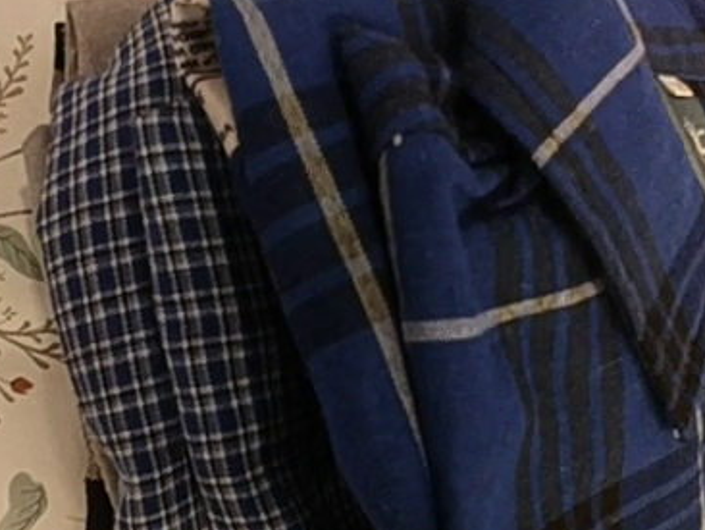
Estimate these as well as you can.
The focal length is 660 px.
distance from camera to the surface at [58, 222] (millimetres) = 123
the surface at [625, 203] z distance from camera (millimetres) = 127
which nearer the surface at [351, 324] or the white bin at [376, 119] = no white bin in this image
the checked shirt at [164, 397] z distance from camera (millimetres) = 121
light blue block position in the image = not in this picture
